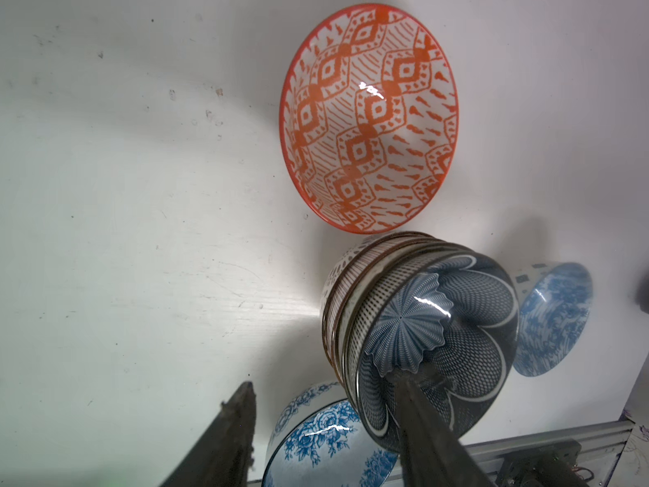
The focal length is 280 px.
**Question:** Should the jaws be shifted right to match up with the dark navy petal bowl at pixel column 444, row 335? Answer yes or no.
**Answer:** yes

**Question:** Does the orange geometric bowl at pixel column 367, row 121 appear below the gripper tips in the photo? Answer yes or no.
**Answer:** No.

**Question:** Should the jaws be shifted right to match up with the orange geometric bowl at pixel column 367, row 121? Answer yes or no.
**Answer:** yes

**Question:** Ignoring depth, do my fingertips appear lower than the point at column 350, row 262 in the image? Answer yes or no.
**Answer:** Yes.

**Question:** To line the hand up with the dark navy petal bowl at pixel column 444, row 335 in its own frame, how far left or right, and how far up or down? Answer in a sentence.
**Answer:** It's 8 centimeters to the right and 6 centimeters down in the gripper's frame.

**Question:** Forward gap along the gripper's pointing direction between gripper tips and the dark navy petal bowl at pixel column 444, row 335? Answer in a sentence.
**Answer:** Measured along the approach axis, the fingertips are short of the dark navy petal bowl at pixel column 444, row 335 by 9 centimeters.

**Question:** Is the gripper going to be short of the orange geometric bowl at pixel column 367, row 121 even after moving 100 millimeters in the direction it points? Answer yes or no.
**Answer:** yes

